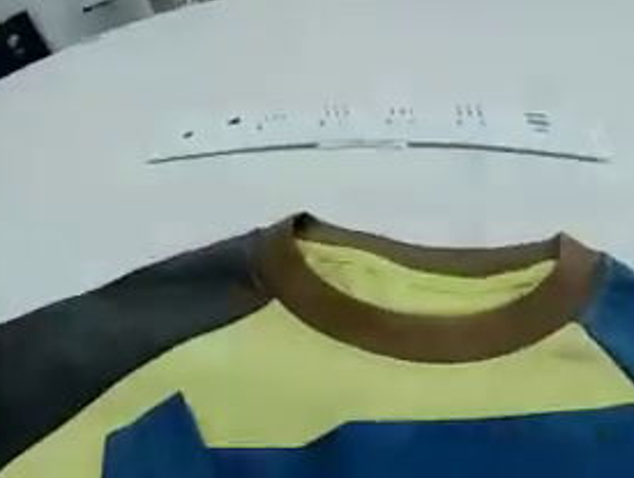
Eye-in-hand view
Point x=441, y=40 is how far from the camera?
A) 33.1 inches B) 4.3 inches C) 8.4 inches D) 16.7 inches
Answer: D
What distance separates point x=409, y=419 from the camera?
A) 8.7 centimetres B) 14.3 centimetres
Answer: B
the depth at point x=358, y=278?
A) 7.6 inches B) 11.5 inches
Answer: A
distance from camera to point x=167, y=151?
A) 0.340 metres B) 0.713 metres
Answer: A
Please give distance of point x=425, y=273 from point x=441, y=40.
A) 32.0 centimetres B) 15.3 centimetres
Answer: A
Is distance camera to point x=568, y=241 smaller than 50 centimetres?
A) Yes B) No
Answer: A
